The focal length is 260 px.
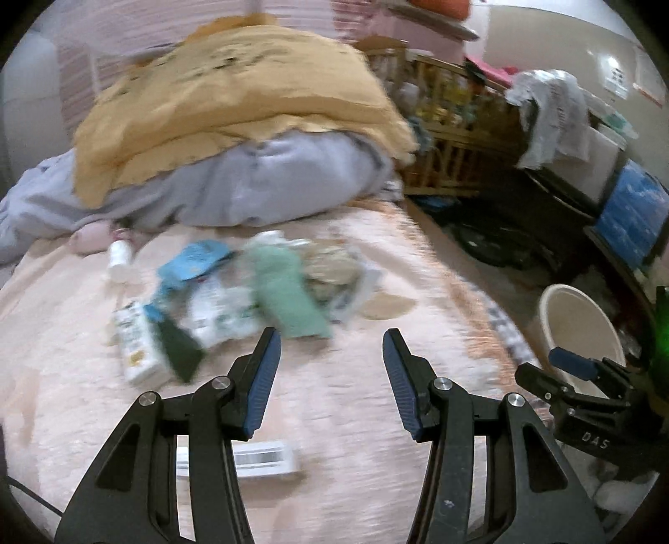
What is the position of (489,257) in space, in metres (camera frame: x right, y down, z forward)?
(0.768, -0.070, 1.074)

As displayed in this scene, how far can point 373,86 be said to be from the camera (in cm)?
37.3

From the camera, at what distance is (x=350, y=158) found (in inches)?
14.72

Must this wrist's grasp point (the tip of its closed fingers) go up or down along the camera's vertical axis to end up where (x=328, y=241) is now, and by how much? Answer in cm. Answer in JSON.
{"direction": "up", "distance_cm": 7.5}

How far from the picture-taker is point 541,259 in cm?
112.2

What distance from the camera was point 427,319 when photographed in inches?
11.23

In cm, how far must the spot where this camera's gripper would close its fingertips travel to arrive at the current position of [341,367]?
13.4

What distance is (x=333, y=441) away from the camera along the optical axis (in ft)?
0.624

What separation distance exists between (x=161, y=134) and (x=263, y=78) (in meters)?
0.188

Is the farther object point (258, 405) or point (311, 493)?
point (311, 493)

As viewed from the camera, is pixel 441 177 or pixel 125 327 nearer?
pixel 125 327

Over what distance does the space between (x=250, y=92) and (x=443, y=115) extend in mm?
878

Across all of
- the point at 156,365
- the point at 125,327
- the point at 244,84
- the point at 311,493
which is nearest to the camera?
the point at 311,493

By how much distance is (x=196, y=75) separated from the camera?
0.961 ft

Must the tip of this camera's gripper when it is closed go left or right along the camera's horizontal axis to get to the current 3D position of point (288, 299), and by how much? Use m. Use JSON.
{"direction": "left", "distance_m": 0.043}

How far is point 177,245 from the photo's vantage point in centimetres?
37.1

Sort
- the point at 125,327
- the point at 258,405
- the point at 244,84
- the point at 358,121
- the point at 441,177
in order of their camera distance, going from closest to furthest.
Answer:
the point at 258,405
the point at 125,327
the point at 244,84
the point at 358,121
the point at 441,177

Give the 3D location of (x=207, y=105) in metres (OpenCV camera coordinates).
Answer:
(-0.187, -0.253, 0.297)

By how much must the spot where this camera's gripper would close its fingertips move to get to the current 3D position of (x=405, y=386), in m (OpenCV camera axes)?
(0.026, 0.004, -0.051)

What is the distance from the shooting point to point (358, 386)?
0.760 ft

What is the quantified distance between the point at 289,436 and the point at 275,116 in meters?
0.411

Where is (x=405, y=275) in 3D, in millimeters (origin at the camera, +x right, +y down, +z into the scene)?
(98, 4, 330)

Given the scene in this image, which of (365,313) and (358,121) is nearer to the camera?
(365,313)

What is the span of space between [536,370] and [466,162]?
118.1cm

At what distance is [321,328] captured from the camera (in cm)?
26.3

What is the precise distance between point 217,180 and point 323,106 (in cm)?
19.9

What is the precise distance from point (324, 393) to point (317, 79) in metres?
0.439
